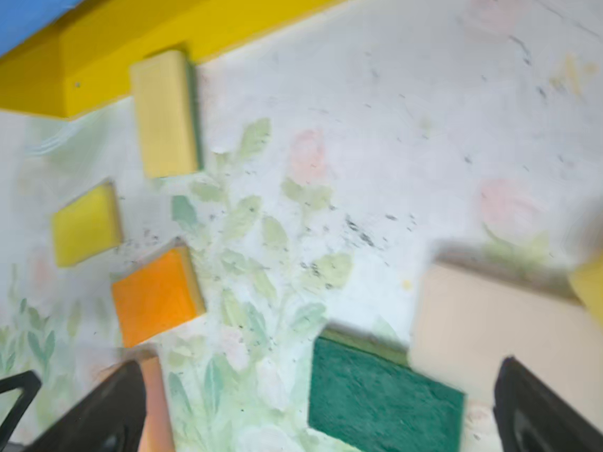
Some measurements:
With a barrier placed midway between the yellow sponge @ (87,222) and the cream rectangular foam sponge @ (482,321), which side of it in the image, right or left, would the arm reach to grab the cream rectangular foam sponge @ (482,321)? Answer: right
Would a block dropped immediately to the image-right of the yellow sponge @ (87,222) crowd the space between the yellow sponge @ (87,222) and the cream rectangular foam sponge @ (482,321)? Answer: yes
